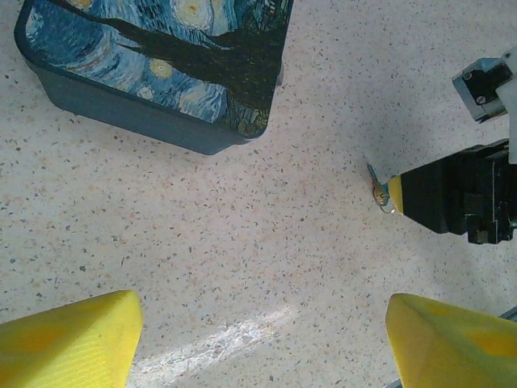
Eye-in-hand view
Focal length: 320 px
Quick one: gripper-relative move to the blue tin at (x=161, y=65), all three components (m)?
Left: 0.054 metres, then up: 0.058 metres, then forward: 0.108 metres

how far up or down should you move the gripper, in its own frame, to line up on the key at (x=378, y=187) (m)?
Down: 0.071 metres

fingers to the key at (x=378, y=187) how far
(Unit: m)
0.268 metres

